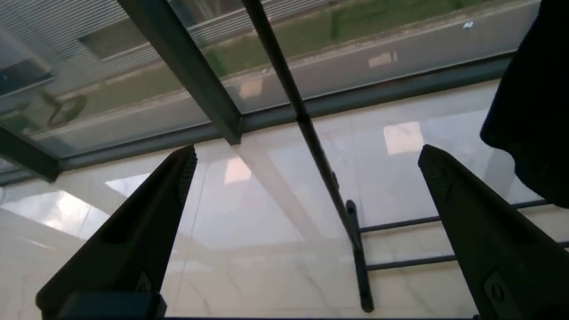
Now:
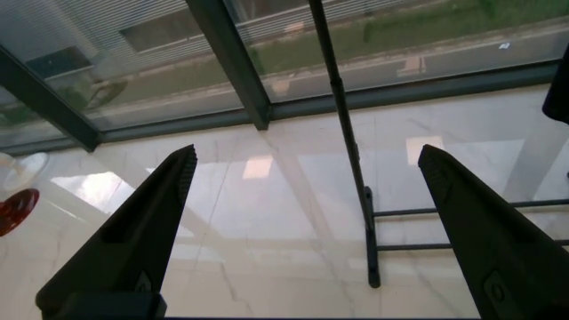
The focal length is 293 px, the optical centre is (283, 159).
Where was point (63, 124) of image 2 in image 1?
[12, 155]
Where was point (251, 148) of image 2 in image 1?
[224, 165]
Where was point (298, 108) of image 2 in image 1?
[270, 117]
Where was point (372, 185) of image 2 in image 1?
[355, 198]
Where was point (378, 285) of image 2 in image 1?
[371, 309]
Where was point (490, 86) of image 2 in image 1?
[467, 80]
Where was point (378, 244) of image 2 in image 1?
[367, 263]
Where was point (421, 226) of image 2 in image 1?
[410, 239]
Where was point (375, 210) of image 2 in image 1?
[361, 225]
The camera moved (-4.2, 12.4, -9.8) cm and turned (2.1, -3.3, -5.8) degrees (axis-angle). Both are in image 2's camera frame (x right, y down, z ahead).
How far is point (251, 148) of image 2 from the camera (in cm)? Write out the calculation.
Match in image 1: (224, 165)
Lens distortion: small
With the camera's turn undone = (224, 165) rotated by (-2.1, 3.3, 5.8) degrees = (240, 171)
Shift in y = 171 − 148 = 23 px
Pixels from centre = 171 − 159 = 12 px
Depth = (focal length × move down − pixels from centre × move ahead) ÷ shift = (293 × 12.4 − 12 × (-9.8)) ÷ 23 = (3633.2 − (-117.6)) ÷ 23 = 3750.8 ÷ 23 = 163.1 cm
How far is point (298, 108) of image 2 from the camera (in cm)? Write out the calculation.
Match in image 1: (270, 117)
Lens distortion: small
With the camera's turn undone = (270, 117) rotated by (-2.1, 3.3, 5.8) degrees = (291, 128)
Shift in y = 128 − 108 = 20 px
Pixels from centre = 128 − 159 = -31 px
Depth = (focal length × move down − pixels from centre × move ahead) ÷ shift = (293 × 12.4 − (-31) × (-9.8)) ÷ 20 = (3633.2 − 303.8) ÷ 20 = 3329.4 ÷ 20 = 166.5 cm
